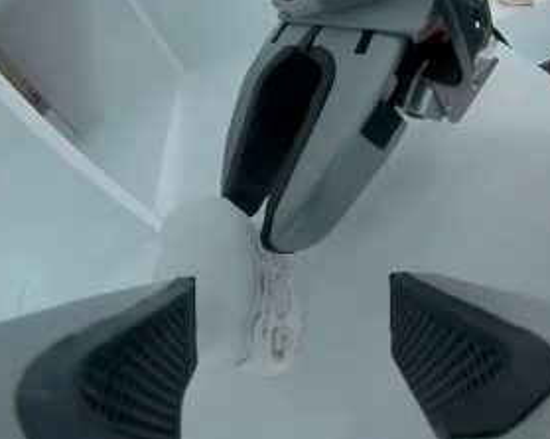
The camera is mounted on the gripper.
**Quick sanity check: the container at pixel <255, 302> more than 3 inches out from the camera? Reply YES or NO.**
YES

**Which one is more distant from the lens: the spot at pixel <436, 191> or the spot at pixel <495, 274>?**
spot at pixel <436, 191>

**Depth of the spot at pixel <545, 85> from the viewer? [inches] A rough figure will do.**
7

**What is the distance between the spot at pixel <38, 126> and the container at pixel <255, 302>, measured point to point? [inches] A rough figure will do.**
7

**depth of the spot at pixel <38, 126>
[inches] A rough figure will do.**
7

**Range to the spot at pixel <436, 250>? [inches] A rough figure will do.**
7

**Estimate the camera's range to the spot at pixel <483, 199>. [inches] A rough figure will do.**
7

